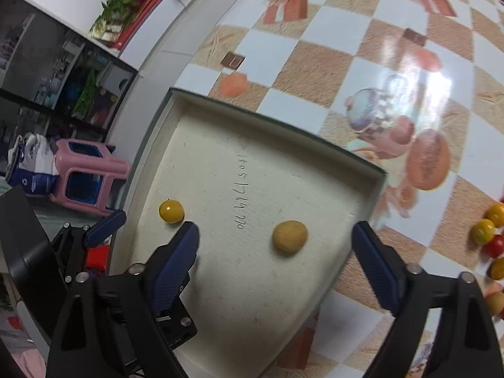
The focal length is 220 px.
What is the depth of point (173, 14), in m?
1.062
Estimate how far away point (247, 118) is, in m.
0.174
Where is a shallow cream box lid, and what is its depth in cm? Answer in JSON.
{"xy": [217, 123], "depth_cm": 20.1}
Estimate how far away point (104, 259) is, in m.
0.617
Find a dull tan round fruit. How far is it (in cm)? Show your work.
Position in the image: (290, 237)
Endpoints: (274, 227), (302, 247)
Size in the image = √((302 − 274)² + (247 − 227)²) = 34 px
Physical size ≈ 2.4 cm
Depth = focal length × physical size / size in the image = 220 × 2.4 / 34 = 15.5 cm
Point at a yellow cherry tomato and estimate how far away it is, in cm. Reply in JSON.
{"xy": [170, 211], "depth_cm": 18.1}
